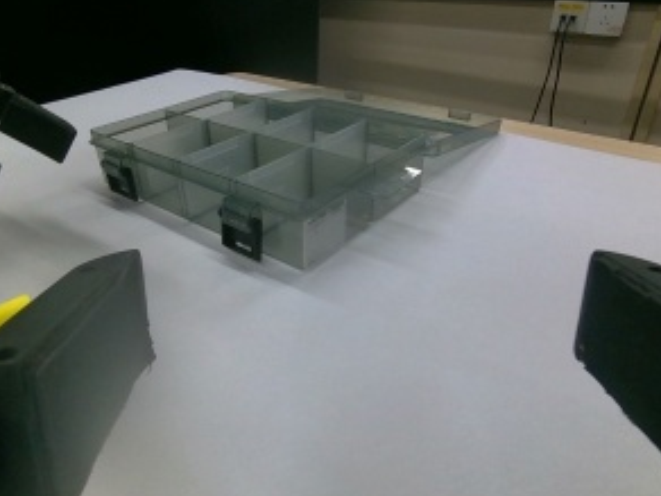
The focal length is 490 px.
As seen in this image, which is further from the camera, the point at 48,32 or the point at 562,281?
the point at 48,32

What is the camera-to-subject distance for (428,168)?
369 mm

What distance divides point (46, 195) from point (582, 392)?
349mm

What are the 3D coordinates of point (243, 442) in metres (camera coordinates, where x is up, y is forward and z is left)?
(-0.069, 0.174, 0.031)

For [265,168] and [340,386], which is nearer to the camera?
[340,386]

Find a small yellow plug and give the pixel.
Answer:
[1,313]

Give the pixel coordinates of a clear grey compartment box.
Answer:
(290, 166)

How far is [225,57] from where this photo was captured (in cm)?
115.1

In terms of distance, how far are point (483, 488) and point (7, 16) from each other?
3.045ft

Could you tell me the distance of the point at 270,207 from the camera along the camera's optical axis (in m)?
0.245

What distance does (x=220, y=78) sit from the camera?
2.022 ft

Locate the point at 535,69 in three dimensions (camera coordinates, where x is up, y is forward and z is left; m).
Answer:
(0.512, 1.409, -0.585)

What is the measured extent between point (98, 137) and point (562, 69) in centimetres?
139.2

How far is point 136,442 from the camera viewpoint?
0.572ft

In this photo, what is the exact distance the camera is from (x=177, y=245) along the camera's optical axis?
0.285 m

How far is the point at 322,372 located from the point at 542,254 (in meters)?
0.145

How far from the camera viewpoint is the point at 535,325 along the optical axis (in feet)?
0.732

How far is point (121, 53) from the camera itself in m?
0.926

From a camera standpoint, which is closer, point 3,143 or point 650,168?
point 650,168
